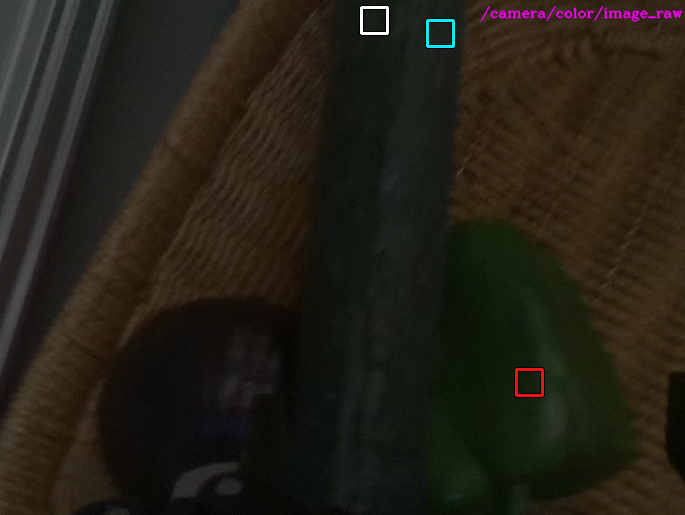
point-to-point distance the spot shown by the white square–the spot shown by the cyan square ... 1.4 cm
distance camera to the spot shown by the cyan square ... 18.0 cm
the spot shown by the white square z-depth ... 17.8 cm
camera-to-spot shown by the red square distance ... 19.4 cm
